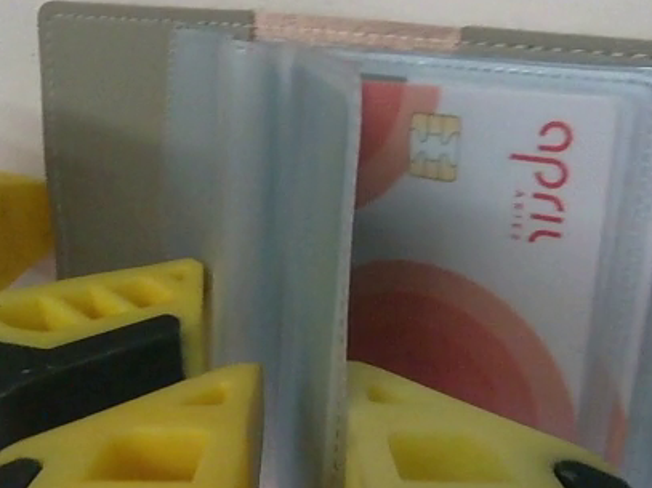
**hand lined up w/ the white credit card at pixel (484, 250) to within 15 millimetres?
[A] No
[B] Yes**
[A] No

**Project the fingertip-to-white credit card at pixel (484, 250) vector onto the approach axis: how long is it?**
18 millimetres

